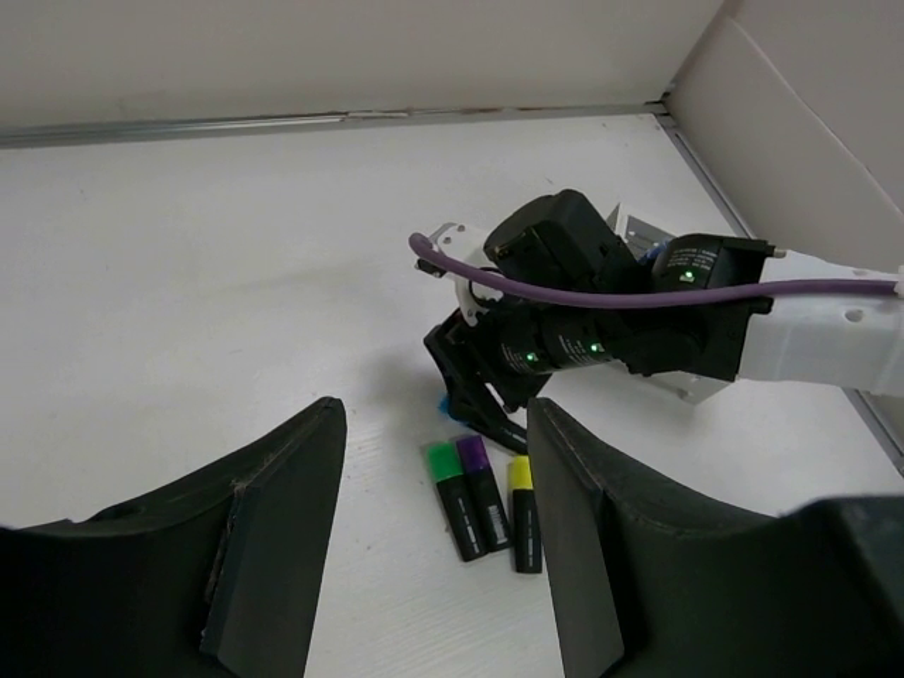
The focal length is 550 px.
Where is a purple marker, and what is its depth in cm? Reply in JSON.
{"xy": [472, 452], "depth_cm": 51.3}
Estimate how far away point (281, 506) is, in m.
0.10
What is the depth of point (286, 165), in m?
0.63
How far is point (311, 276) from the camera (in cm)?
57.2
